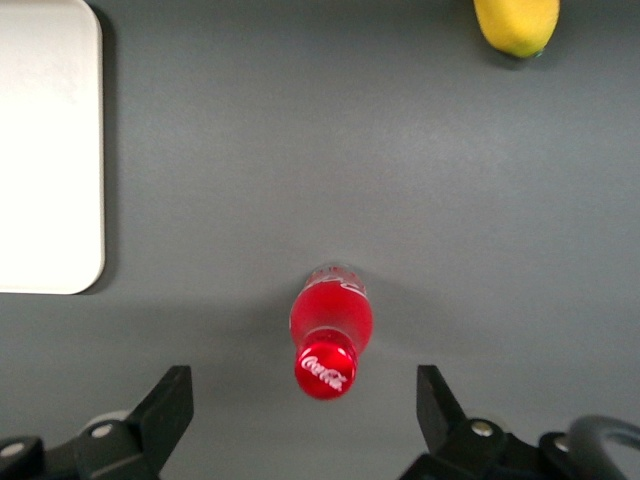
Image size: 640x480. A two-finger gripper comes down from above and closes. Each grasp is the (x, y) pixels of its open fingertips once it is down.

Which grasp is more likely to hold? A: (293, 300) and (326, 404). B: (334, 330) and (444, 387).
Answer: A

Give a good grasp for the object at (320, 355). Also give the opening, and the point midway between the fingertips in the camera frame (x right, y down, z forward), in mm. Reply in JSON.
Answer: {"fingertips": [[279, 345], [375, 351]], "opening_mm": 50, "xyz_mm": [2, 56, 201]}

